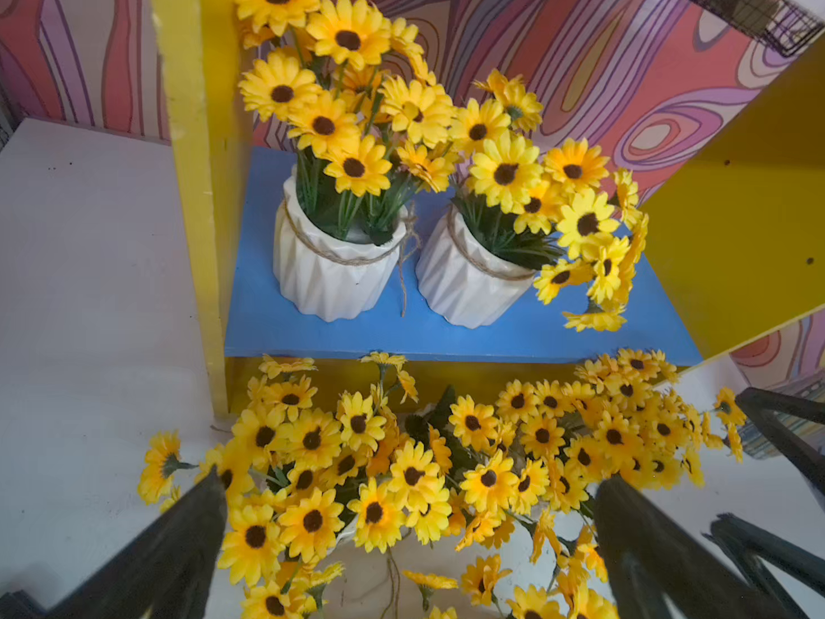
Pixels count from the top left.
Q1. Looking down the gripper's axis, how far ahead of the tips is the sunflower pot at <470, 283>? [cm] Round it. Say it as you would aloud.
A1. nineteen centimetres

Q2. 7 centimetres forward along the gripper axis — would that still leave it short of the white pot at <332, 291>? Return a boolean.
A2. true

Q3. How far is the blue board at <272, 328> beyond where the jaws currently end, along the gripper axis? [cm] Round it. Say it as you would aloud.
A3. sixteen centimetres

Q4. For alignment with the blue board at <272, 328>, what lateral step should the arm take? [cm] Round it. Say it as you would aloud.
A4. left: ten centimetres

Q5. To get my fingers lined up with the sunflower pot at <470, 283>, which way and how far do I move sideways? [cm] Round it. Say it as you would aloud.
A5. right: five centimetres

